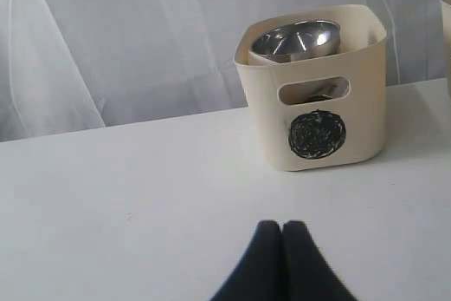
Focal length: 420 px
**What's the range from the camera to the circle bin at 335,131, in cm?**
48 cm

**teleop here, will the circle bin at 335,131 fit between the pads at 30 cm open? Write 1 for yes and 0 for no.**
1

